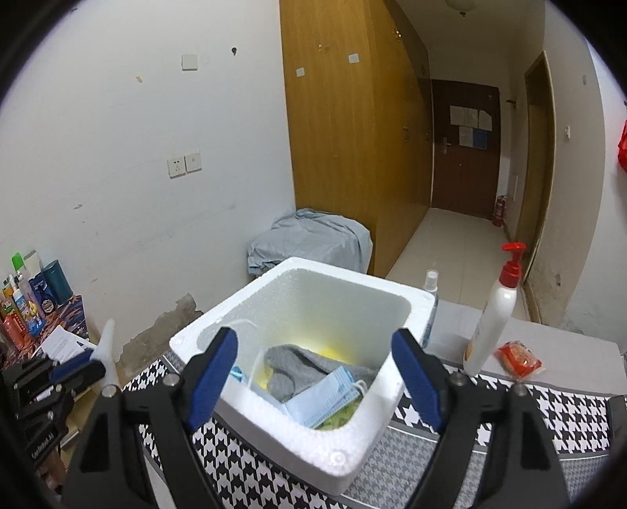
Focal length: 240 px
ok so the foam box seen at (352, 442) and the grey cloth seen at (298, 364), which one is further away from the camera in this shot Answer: grey cloth
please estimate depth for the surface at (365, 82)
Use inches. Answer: 38.5
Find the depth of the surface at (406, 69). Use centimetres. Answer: 140.6
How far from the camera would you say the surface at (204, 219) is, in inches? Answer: 42.8
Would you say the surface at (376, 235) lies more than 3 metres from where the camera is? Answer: no
